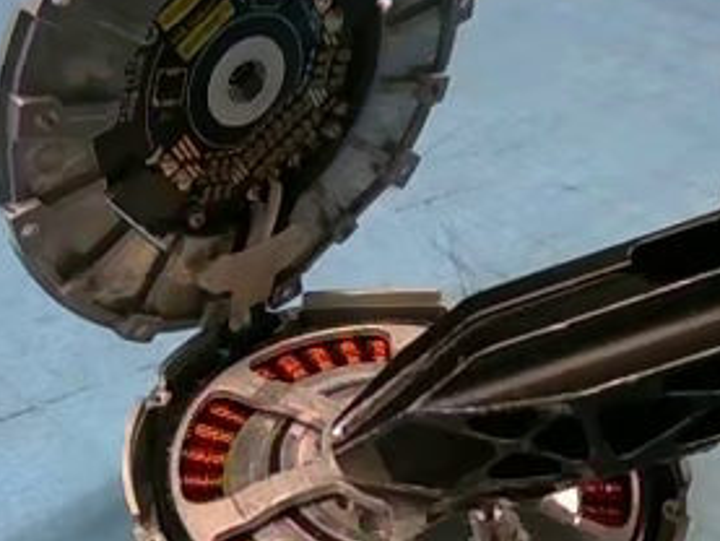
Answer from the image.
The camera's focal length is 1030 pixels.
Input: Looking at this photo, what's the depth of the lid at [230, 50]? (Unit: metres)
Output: ~0.161 m
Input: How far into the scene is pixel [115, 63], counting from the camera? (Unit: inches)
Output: ~5.6 in
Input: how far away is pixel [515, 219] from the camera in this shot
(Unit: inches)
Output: ~10.9 in
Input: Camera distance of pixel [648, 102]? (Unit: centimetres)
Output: ~35.1 cm
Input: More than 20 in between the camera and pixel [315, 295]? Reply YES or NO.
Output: NO
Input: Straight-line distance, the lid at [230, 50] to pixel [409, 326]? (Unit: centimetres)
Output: ~6.2 cm
